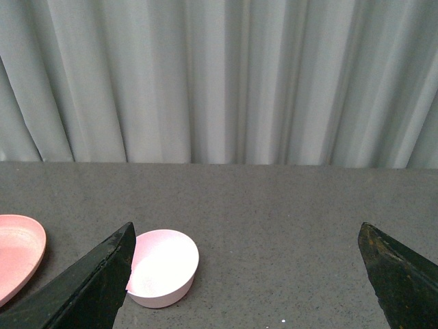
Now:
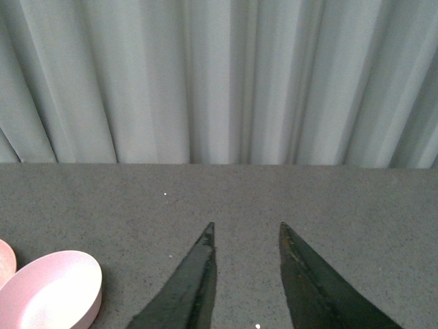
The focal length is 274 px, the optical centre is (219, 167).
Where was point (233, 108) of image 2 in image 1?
[229, 114]
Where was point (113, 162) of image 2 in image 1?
[123, 161]
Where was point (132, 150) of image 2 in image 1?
[140, 150]
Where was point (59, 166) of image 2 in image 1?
[76, 164]
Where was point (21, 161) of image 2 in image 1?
[43, 160]
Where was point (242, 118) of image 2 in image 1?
[237, 122]
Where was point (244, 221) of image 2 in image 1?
[236, 209]
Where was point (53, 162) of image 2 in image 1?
[70, 161]
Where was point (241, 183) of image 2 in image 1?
[235, 179]
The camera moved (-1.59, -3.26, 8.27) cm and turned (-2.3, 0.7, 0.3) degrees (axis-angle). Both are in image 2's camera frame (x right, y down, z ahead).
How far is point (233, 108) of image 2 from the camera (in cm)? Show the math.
In image 1: (229, 114)
Lens distortion: small
Corrected for the turn = (229, 114) rotated by (2.3, -0.7, -0.3) degrees = (225, 102)
Shift in x = 225 - 233 = -8 px, too small to triangulate
Estimated depth ≈ 58.8 cm
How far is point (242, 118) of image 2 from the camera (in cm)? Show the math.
In image 1: (237, 122)
Lens distortion: small
Corrected for the turn = (237, 122) rotated by (2.3, -0.7, -0.3) degrees = (233, 111)
Shift in x = 233 - 242 = -9 px, too small to triangulate
Estimated depth ≈ 62.3 cm
